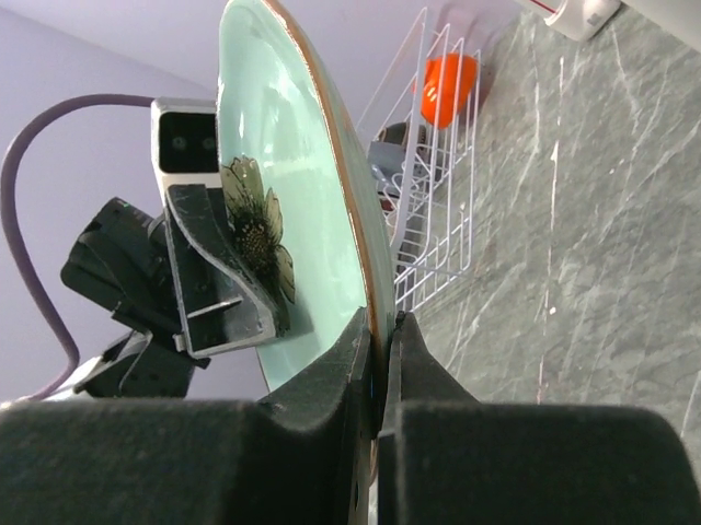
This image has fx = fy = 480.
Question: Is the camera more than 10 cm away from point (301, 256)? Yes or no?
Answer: yes

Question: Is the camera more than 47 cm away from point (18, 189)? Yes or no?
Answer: yes

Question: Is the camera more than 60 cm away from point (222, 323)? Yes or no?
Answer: no

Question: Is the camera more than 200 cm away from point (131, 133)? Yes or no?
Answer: no

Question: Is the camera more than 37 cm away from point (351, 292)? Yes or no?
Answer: no

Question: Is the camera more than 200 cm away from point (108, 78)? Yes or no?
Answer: no

